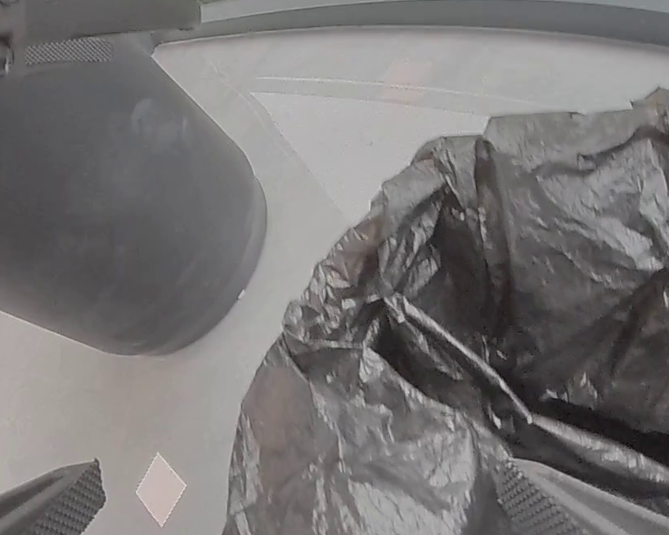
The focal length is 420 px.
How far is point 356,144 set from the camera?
1.667 ft

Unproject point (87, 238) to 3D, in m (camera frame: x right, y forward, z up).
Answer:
(-0.201, 0.312, 0.023)

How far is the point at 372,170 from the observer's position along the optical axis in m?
0.48

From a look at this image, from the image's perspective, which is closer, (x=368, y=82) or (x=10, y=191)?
(x=10, y=191)

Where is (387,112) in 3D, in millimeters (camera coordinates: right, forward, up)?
(67, 509, 190)

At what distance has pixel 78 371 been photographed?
560mm

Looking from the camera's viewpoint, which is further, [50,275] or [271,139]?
[271,139]

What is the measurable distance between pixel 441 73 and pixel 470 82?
45 mm

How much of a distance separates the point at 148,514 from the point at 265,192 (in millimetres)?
414

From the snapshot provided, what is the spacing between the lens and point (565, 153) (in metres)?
0.13

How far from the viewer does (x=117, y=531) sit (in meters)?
0.42

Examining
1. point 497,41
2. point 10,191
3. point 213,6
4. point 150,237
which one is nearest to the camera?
point 10,191

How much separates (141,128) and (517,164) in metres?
0.30

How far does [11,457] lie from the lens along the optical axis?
558 millimetres

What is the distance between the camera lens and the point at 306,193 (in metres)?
0.51

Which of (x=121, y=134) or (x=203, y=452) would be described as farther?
(x=203, y=452)

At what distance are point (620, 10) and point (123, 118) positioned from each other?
51.4 cm

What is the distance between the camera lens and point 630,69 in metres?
0.38

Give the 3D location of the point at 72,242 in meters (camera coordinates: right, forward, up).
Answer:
(-0.210, 0.304, 0.019)

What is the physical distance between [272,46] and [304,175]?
33.8cm

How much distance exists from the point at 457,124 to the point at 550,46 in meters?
0.16

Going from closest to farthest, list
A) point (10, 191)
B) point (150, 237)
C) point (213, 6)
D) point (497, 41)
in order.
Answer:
1. point (10, 191)
2. point (150, 237)
3. point (497, 41)
4. point (213, 6)

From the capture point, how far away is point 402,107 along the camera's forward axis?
0.50 metres
